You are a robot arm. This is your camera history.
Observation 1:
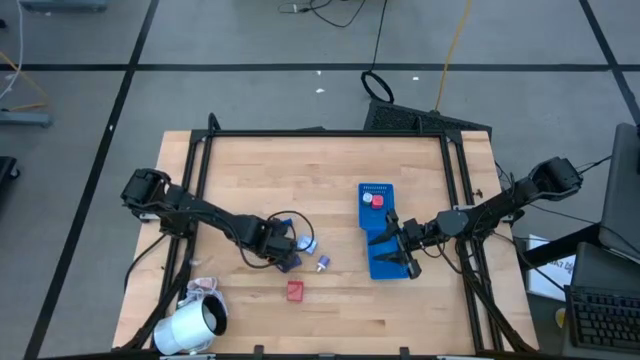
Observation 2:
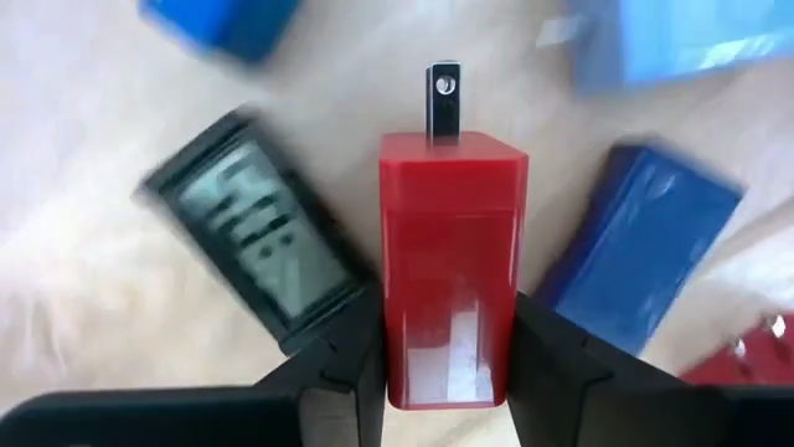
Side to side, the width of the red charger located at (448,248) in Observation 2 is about 2.5 cm.
